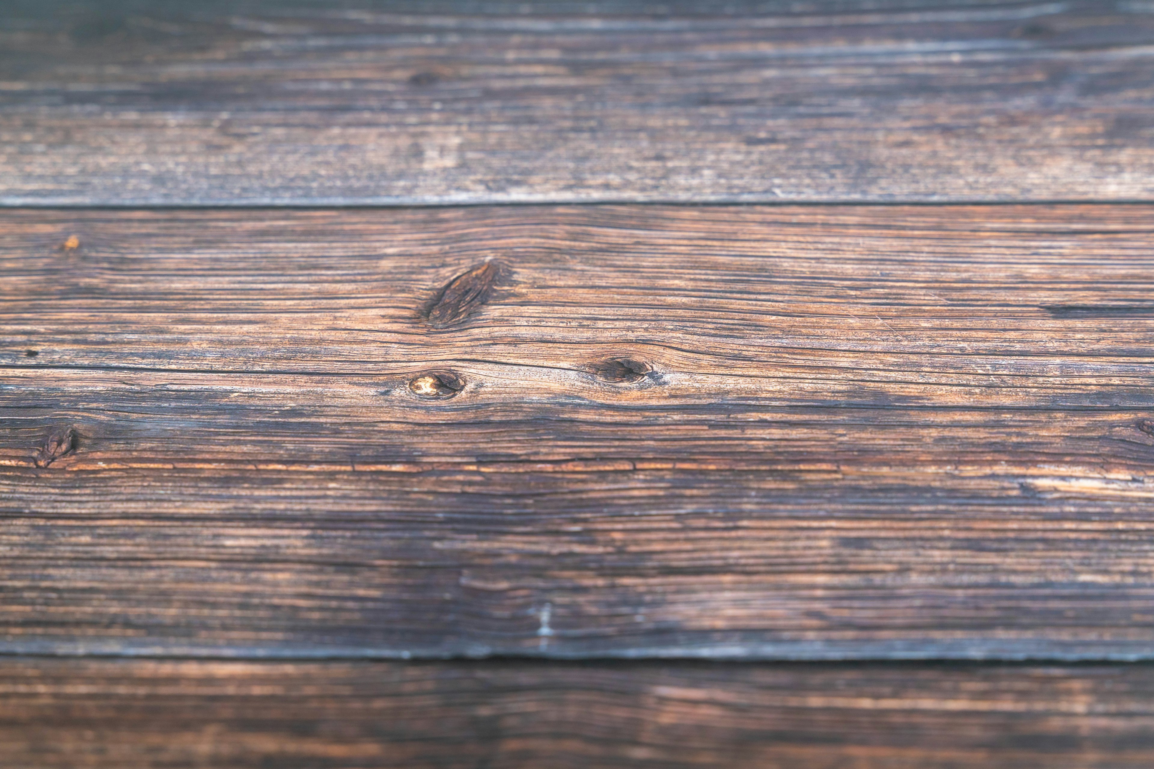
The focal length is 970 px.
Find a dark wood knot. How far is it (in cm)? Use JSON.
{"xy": [463, 295], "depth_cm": 26.4}
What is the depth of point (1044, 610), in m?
0.211
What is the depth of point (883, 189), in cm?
29.0
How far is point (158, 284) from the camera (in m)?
0.270
